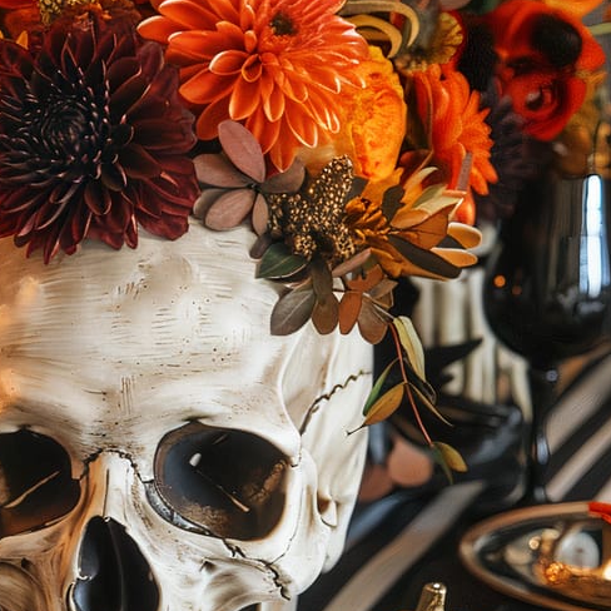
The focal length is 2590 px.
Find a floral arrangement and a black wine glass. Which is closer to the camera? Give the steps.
Floral arrangement: at (277, 45), depth ≈ 108.2 cm
Black wine glass: at (552, 291), depth ≈ 145.5 cm
Compare the depths: 108.2 < 145.5
Closer: floral arrangement
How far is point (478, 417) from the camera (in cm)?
159.1
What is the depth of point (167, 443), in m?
1.122
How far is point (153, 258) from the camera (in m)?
1.102
